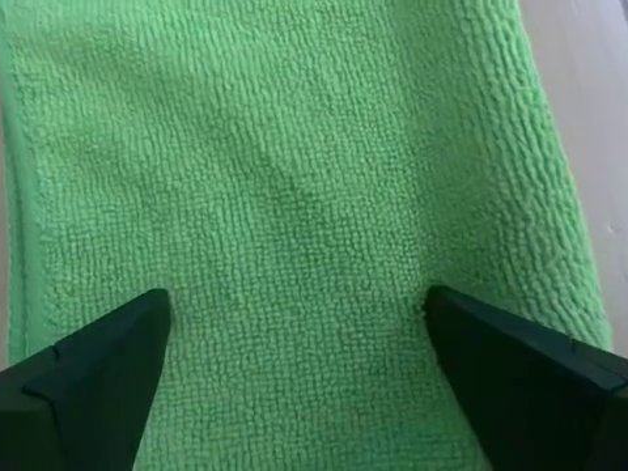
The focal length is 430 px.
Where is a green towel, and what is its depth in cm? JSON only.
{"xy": [288, 161], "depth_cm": 11.1}
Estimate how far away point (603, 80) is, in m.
0.114
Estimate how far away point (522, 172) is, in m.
0.101
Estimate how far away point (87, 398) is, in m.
0.064
